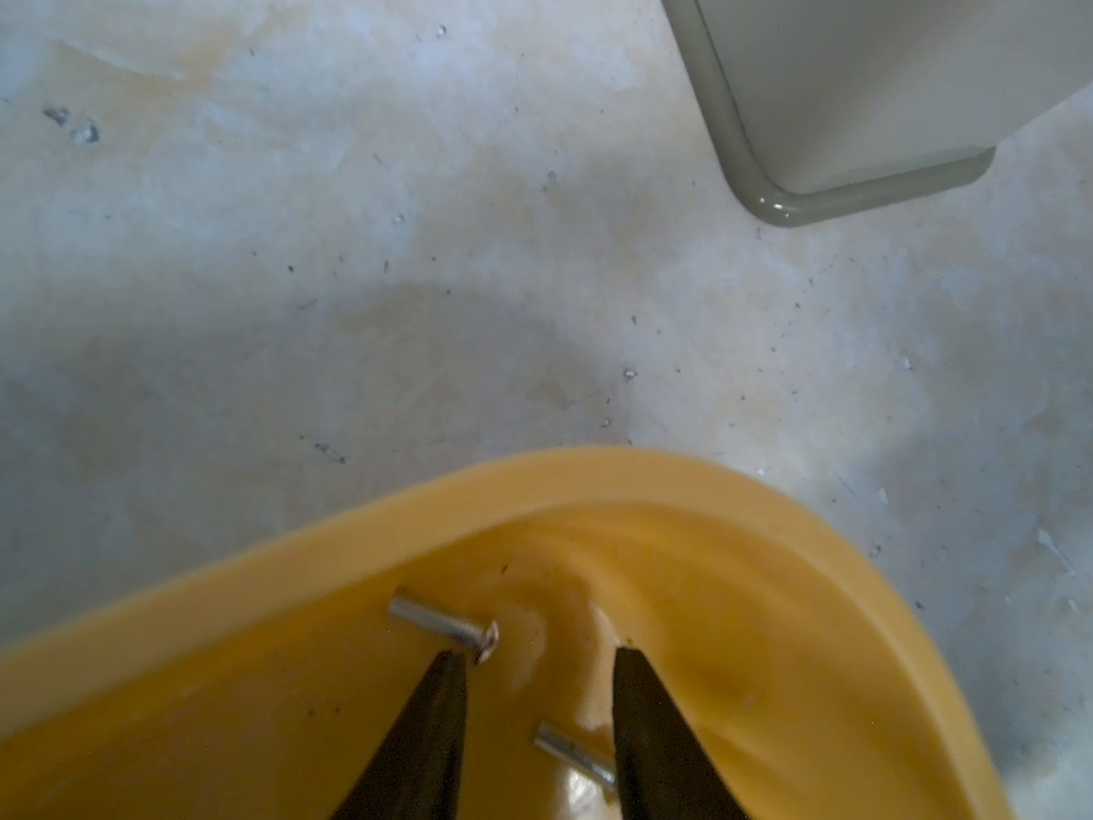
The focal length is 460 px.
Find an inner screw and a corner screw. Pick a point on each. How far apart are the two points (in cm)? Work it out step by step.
Inner screw: pixel (574, 756), depth ≈ 9.9 cm
Corner screw: pixel (440, 630), depth ≈ 9.7 cm
Gap in the image plane ≈ 3.9 cm
Depth gap = 9.9 − 9.7 = 0.2 cm
Straight-line distance = √(gap in the image plane² + depth gap²) = √(3.9² + 0.2²) = 3.9 cm
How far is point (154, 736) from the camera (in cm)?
8.4
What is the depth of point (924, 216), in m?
0.160
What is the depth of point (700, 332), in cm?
12.8
